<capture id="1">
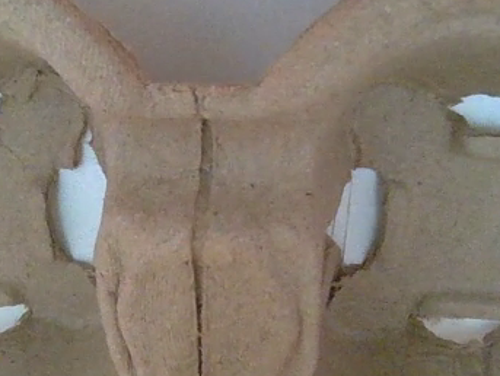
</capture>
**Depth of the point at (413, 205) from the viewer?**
12.0 cm

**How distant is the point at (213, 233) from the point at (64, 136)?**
4.9 cm

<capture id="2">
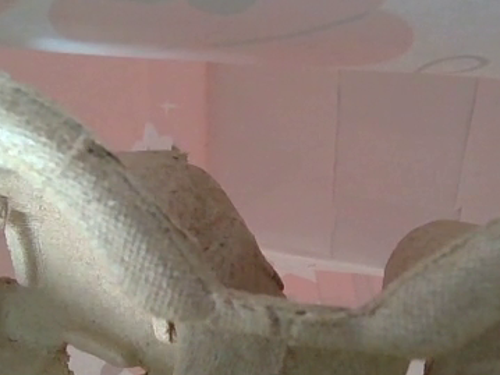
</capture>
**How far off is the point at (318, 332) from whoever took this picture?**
6.3 cm

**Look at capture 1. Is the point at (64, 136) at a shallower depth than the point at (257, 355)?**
No

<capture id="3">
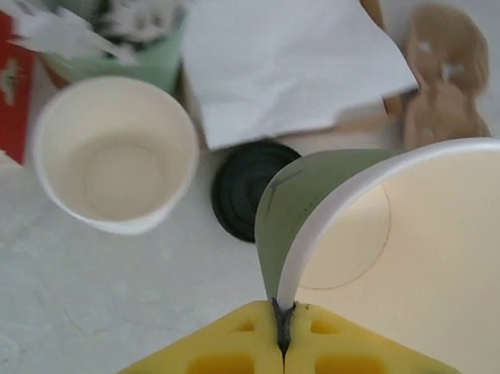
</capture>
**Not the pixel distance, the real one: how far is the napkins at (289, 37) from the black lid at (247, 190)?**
15.6 cm

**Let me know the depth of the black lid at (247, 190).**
41.1 cm

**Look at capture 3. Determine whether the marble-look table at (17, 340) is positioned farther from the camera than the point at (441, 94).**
No

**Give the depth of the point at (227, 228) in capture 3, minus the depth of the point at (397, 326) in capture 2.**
34.3 cm

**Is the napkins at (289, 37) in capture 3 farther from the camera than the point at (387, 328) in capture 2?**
Yes

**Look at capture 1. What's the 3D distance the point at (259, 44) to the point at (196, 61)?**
1.2 cm

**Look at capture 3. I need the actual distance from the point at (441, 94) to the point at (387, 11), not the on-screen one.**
13.1 cm

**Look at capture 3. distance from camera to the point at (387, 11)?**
50.9 cm

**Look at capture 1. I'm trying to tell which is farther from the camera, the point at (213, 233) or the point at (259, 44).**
The point at (259, 44)

